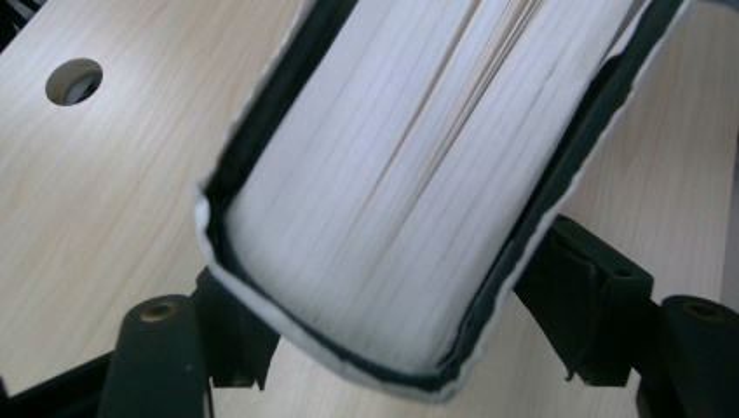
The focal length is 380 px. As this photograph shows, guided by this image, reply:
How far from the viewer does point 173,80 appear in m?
0.320

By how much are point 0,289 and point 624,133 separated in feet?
1.527

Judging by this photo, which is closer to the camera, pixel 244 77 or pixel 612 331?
pixel 612 331

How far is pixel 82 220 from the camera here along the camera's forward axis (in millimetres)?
282

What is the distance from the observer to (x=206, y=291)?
0.072m

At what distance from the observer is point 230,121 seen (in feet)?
0.993

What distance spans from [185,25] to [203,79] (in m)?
0.067

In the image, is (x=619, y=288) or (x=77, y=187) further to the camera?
(x=77, y=187)

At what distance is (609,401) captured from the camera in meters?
0.223

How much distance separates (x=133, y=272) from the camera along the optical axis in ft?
0.871

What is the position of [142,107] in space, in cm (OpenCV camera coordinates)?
(-19.0, -8.5, 31.3)

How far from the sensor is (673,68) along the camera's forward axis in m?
0.294

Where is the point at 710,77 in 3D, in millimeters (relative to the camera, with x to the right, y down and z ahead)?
(262, -102, 290)

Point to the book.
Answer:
[410, 175]

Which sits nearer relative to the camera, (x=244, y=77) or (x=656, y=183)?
(x=656, y=183)

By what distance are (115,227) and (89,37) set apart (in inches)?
7.71

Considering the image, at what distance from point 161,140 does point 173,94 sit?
1.69 inches

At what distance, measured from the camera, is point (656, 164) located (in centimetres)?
27.0
